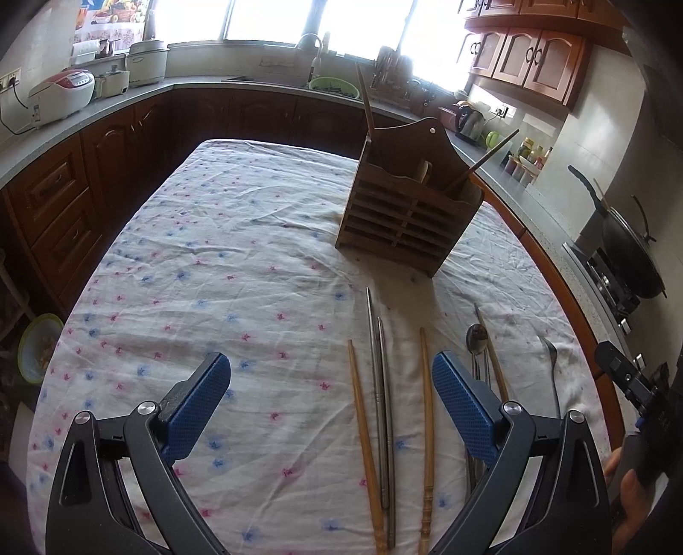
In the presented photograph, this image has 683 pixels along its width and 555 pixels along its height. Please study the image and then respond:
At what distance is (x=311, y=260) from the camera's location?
0.307m

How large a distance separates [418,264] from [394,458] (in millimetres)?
243

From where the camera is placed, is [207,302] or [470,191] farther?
[470,191]

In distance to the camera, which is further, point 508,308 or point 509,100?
point 509,100

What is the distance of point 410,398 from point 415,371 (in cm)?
3.1

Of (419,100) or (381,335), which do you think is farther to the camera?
(419,100)

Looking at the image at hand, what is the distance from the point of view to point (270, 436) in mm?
168

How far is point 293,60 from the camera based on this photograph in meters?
1.318

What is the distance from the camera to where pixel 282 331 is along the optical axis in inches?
9.24

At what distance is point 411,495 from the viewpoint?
0.152 m

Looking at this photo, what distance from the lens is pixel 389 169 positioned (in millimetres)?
306

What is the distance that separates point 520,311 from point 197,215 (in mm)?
512

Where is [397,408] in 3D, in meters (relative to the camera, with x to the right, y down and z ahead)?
(0.061, 0.113, 0.208)

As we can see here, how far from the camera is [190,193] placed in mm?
348

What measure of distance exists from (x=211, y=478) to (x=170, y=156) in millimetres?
1697

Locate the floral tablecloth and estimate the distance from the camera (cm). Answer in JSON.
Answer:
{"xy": [222, 265], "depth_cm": 27.0}

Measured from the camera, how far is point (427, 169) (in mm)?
250

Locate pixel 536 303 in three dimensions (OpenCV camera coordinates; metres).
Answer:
(0.389, 0.043, 0.379)
